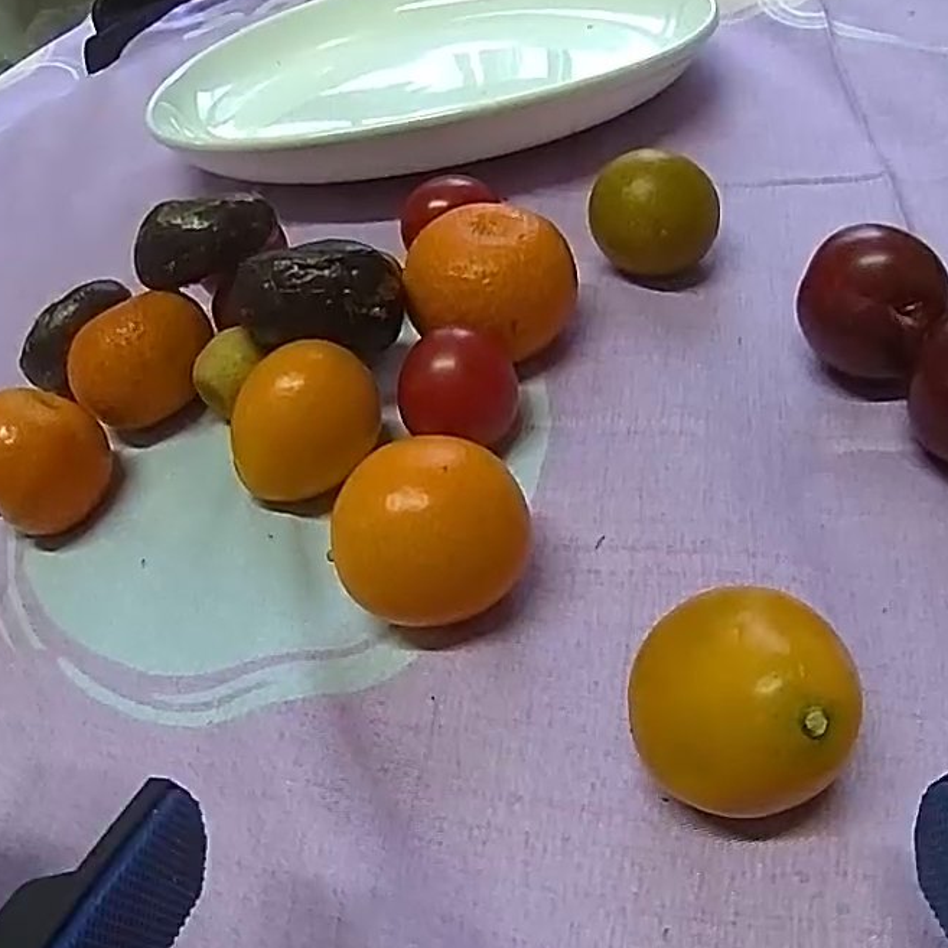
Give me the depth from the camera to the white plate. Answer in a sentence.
The estimated depth of the white plate from the camera is 38 cm.
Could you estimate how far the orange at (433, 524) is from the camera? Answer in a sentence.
The distance from the camera to the orange at (433, 524) is 16 cm.
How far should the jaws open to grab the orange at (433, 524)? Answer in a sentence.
The physical width of the orange at (433, 524) comes out to 4 cm.
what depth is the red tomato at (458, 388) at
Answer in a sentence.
The z-distance from the camera to the red tomato at (458, 388) is 20 cm.
